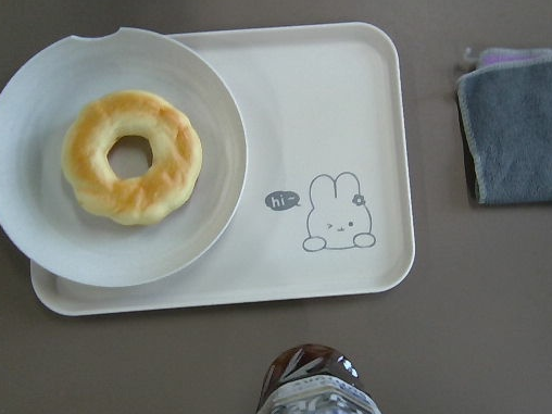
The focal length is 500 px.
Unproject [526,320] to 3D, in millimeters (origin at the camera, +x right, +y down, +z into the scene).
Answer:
(205, 93, 404)

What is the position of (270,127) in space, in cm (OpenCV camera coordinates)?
(-0.5, -6.6, 42.1)

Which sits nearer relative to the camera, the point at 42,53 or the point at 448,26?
the point at 42,53

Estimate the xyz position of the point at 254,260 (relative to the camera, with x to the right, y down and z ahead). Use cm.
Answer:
(-1.7, 4.4, 41.0)

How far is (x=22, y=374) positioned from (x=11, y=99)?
8.57 inches

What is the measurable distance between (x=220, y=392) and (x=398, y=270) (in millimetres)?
175

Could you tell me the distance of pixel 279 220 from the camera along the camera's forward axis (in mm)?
414

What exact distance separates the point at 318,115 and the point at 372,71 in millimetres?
59

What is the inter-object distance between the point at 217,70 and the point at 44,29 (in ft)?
0.497

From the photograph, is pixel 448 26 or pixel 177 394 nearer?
pixel 177 394

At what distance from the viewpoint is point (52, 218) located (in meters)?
0.403

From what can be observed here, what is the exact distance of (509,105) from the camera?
414 millimetres

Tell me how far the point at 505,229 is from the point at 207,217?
0.247 meters

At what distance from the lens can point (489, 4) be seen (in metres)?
0.431

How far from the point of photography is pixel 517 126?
1.353 feet

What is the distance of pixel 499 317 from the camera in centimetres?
40.5

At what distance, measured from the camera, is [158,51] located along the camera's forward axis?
1.332 ft

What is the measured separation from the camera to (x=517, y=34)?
0.428 m

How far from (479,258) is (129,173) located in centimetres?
29.4

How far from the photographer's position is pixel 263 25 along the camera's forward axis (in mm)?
431
